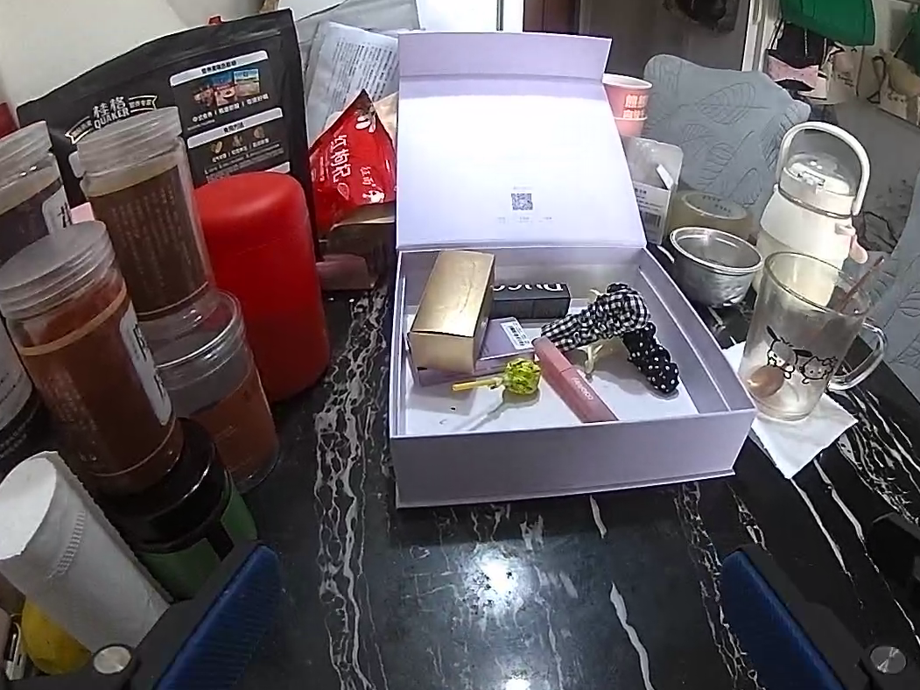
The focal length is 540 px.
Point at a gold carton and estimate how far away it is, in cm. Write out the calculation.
Location: (452, 315)
Edges: (420, 304), (487, 318)
Span in the image = √((487 - 420)² + (318 - 304)²) = 68 px
Real span ≈ 4.9 cm
Depth = focal length × real span / span in the image = 540 × 4.9 / 68 = 38.9 cm
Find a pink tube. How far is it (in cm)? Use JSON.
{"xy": [574, 392], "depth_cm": 37.3}
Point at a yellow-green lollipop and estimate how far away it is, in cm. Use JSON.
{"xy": [520, 376], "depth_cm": 37.5}
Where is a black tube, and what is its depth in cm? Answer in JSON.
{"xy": [530, 298], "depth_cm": 44.6}
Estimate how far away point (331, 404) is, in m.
0.38
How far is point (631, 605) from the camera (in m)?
0.27
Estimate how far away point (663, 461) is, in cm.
31.9
